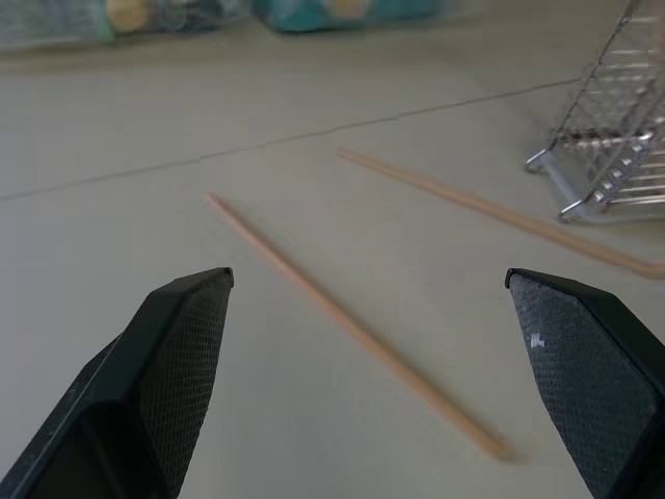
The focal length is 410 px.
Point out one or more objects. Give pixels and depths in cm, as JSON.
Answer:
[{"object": "outer chopstick", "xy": [343, 316], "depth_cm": 22.2}]

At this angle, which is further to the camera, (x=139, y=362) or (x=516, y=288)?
(x=516, y=288)

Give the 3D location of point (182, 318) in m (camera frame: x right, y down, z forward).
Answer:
(-0.026, 0.012, 0.072)

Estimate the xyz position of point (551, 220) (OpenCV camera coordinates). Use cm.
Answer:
(15.6, -2.3, 28.9)

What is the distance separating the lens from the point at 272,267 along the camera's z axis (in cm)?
24.7

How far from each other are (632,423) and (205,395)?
73mm

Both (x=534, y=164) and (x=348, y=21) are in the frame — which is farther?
(x=348, y=21)

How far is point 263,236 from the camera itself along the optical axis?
10.44 inches

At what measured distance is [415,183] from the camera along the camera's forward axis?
30.8 cm

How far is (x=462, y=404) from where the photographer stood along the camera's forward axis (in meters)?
0.195

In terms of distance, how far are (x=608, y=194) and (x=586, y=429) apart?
0.860 ft

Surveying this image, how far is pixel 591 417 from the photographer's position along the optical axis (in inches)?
2.75

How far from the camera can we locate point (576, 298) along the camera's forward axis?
75mm

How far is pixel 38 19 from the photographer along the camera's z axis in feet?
1.263

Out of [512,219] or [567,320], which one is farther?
[512,219]

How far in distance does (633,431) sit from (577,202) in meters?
0.265

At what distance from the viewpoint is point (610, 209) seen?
0.941 feet

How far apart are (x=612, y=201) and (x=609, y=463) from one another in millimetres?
275
